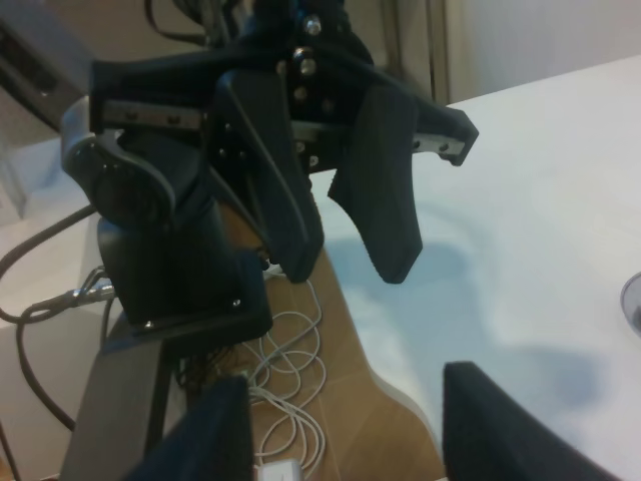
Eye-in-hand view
From where the picture was taken, the spot at pixel (384, 413) is about 47 inches away.
Of the spot at pixel (335, 346) and the spot at pixel (617, 175), the more distant from the viewpoint is the spot at pixel (335, 346).
In this photo, of the spot at pixel (275, 347) and the spot at pixel (587, 140), the more distant one is the spot at pixel (275, 347).
The real-world distance between the spot at pixel (623, 446) and the spot at pixel (587, 140) is approximately 15 inches.
